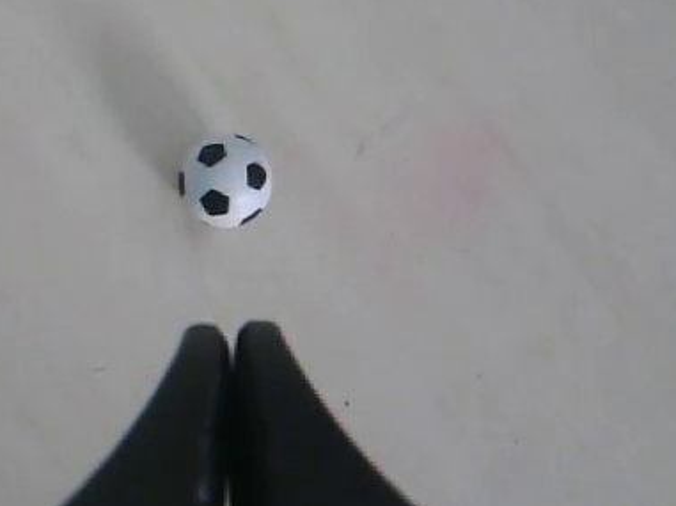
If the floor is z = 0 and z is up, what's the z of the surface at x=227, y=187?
around 3.1 centimetres
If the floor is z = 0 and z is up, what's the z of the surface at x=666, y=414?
around 0.0 centimetres
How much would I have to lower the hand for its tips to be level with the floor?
around 19.3 centimetres
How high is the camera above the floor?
around 31.0 centimetres
